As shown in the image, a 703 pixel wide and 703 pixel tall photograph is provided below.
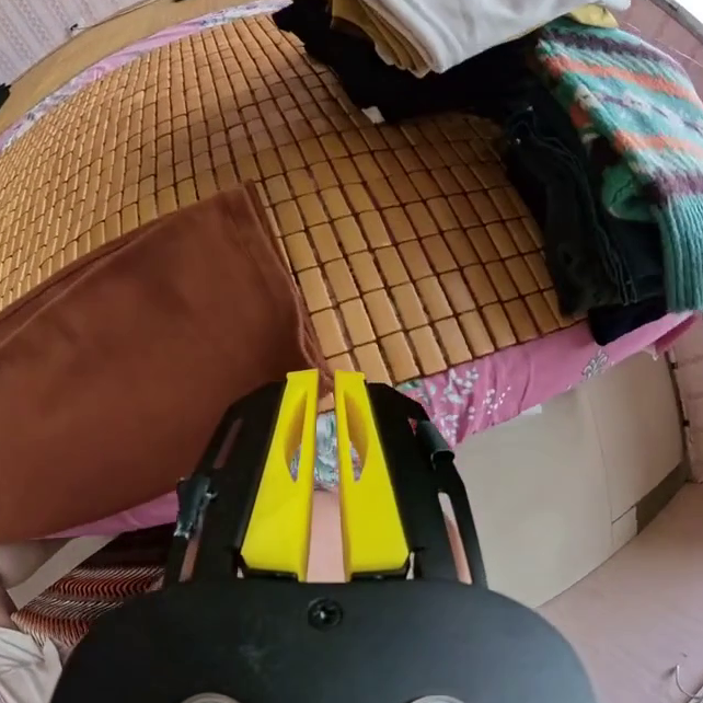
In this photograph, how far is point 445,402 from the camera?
0.898ft

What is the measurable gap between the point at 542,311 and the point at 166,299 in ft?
1.245

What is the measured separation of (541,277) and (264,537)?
1.135 feet

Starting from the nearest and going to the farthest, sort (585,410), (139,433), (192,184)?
(139,433) < (192,184) < (585,410)

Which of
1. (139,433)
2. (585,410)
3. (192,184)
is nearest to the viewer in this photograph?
(139,433)

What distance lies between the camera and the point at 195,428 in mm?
248

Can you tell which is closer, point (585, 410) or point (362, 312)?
point (362, 312)

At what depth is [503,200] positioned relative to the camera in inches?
12.34

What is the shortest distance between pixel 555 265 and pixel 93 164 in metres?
0.662

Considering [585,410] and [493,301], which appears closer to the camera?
[493,301]

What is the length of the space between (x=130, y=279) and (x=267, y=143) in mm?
230

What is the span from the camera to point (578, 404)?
35.13 inches

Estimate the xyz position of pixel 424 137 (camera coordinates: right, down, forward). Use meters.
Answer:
(0.097, -0.275, 0.338)

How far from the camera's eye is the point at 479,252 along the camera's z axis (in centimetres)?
29.8

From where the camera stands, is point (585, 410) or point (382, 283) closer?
point (382, 283)

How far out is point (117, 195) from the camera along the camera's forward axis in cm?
31.0

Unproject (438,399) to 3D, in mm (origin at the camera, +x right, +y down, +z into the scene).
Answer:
(80, 43, 272)

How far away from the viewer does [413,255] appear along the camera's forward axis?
295 millimetres

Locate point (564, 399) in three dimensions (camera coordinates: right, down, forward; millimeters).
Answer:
(731, 148, 900)

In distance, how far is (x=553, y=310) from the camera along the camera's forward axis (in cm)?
28.4

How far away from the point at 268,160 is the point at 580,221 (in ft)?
1.150

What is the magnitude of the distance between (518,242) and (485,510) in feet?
2.720

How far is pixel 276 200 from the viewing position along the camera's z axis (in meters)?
0.306
